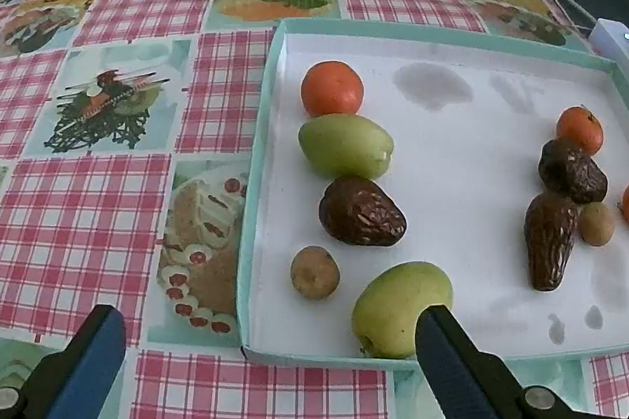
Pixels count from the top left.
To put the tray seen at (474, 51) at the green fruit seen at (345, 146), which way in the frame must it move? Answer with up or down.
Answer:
Down
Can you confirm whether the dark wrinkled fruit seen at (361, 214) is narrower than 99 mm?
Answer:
Yes
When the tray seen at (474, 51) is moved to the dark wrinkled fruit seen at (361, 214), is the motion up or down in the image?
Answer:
Down
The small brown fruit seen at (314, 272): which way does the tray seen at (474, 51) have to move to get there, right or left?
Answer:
Left
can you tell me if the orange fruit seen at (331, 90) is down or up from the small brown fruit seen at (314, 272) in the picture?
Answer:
Up
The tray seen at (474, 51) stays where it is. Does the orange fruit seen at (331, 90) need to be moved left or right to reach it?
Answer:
Right
